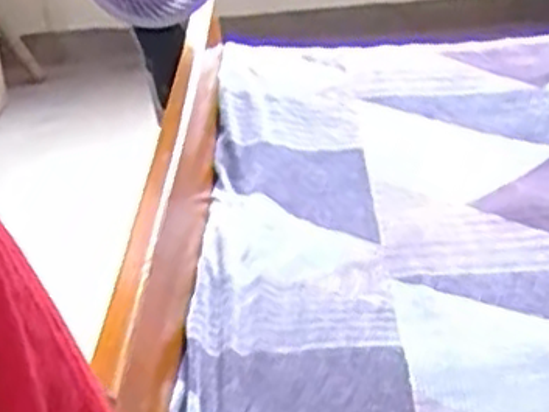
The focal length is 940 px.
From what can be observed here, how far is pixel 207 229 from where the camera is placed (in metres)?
1.394

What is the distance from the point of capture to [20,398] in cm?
19.7

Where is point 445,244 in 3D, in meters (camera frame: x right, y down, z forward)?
(0.259, 0.059, 1.404)

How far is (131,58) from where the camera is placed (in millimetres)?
2889

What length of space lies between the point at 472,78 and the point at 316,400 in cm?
80.2

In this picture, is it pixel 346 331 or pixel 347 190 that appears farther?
pixel 347 190

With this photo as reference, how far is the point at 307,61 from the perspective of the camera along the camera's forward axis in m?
1.785

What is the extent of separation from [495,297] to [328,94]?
56.6cm

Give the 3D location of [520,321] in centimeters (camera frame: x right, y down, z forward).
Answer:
(33.2, 15.6, 124.8)

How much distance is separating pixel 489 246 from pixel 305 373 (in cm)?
38.7

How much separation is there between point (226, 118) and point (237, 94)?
78 millimetres

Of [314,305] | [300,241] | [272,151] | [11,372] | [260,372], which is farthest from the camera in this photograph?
[272,151]

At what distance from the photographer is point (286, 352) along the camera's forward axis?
1216mm

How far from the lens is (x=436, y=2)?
8.953 feet

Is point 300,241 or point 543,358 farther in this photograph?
point 300,241

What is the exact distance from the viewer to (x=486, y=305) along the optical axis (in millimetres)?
1284

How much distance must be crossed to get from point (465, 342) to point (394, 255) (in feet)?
0.715

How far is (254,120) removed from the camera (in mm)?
1661

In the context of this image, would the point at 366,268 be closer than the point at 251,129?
Yes

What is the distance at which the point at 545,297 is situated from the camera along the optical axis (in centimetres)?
128.6

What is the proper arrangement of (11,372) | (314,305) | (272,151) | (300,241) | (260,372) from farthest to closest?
1. (272,151)
2. (300,241)
3. (314,305)
4. (260,372)
5. (11,372)

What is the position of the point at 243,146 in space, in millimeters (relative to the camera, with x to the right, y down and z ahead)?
(-53, -101, 1608)

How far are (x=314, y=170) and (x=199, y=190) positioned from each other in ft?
0.656
